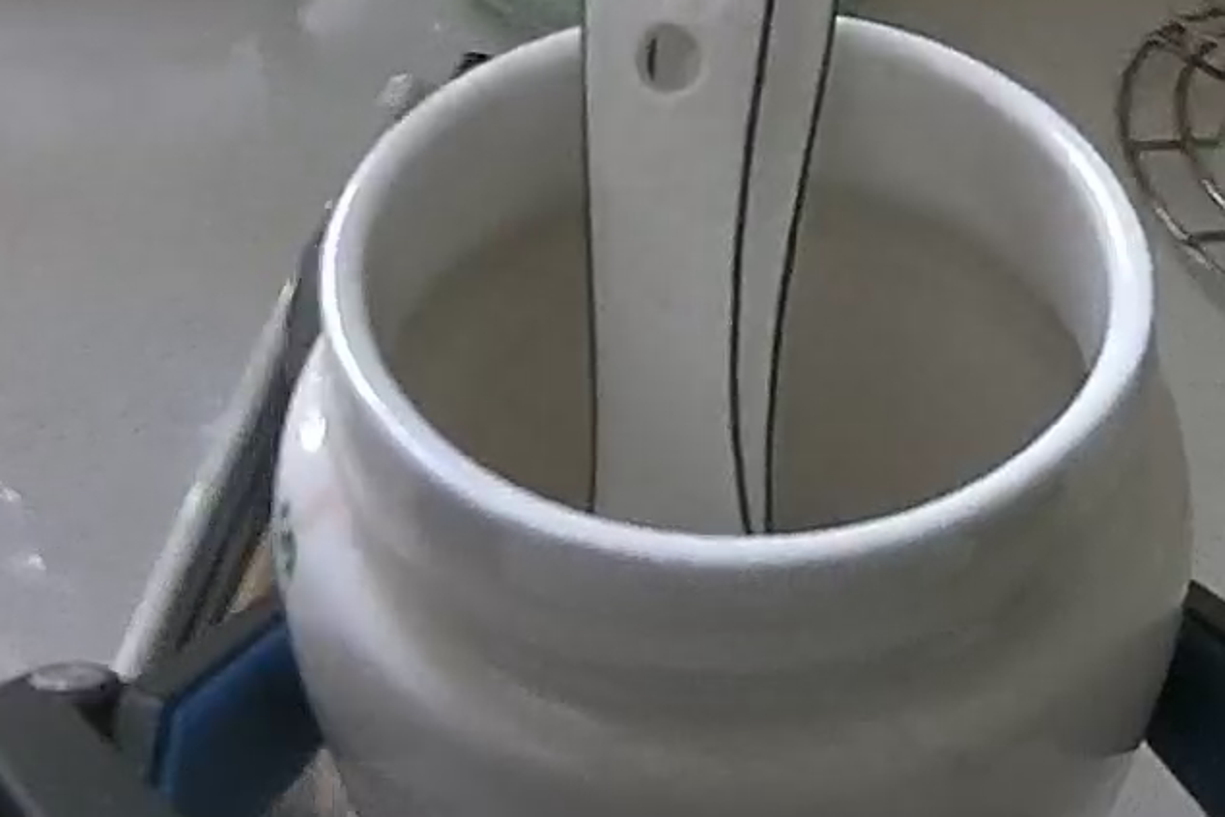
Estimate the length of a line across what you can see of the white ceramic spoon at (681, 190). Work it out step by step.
True size ~ 1.8 cm
Edges: (586, 179), (802, 204)
Apparent size = sqrt((802 - 586)**2 + (204 - 179)**2) = 217 px
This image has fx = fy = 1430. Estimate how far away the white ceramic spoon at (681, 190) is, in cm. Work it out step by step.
Depth = focal length * true size / apparent size = 1430 * 1.8 / 217 = 11.9 cm
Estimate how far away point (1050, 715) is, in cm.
9.3
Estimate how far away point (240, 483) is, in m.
0.25
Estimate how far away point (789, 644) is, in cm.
8.4
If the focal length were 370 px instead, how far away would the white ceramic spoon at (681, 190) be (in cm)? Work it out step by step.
Depth = focal length * true size / apparent size = 370 * 1.8 / 217 = 3.1 cm
